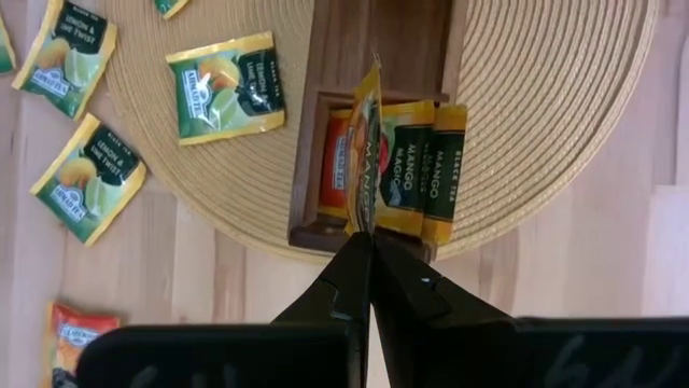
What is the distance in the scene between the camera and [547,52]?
21.5 centimetres

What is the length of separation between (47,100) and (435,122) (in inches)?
11.31

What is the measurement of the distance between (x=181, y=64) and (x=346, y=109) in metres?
0.125

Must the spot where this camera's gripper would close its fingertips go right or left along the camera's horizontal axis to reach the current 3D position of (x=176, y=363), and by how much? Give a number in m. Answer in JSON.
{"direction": "left", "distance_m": 0.028}

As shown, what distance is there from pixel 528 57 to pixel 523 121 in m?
0.039

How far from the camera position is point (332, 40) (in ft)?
0.654

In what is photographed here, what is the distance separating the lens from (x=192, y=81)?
23.9 cm

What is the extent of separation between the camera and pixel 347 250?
3.62 inches

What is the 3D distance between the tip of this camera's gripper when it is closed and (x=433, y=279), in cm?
3.6

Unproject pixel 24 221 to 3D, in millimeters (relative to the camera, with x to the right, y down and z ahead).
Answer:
(-246, 23, 267)

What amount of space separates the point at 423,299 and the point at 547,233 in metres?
0.188

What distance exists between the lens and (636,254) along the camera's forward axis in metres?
0.211

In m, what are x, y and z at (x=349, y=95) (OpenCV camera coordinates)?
(0.004, -0.054, 0.195)

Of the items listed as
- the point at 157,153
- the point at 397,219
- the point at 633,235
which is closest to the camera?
the point at 397,219

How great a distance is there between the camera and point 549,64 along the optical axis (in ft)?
0.704

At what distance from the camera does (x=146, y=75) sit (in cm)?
25.2

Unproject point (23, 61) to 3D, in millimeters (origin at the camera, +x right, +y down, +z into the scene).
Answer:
(-244, -99, 265)

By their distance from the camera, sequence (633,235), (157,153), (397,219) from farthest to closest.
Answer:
(157,153) > (633,235) > (397,219)

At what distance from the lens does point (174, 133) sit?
9.82 inches

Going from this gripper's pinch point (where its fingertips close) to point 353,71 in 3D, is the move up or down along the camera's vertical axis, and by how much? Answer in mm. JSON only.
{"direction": "up", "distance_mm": 95}

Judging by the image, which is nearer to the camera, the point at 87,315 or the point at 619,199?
the point at 619,199

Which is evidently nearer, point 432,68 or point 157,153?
point 432,68

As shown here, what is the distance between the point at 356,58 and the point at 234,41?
87 millimetres

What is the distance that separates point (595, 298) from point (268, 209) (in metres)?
0.216

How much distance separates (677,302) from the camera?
0.682ft

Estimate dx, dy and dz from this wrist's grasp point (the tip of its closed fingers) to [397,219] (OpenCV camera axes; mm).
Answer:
(18, -4, 73)

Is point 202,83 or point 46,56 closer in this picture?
point 202,83
